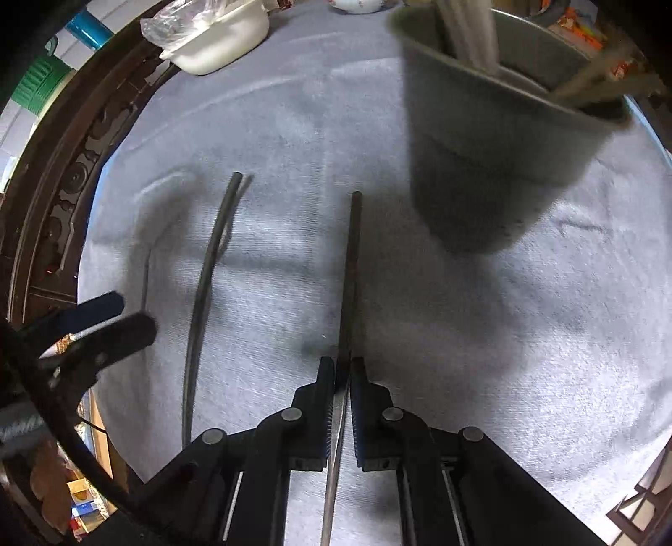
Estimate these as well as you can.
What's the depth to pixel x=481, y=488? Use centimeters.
4.3 centimeters

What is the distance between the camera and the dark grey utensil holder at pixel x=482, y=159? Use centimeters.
12.4 centimeters

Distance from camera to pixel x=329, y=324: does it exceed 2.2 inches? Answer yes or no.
yes

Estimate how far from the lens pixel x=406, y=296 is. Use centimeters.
12.3 centimeters

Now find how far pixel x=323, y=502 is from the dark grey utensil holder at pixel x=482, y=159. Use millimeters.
226 millimeters

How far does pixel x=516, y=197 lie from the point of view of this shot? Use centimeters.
11.5 centimeters

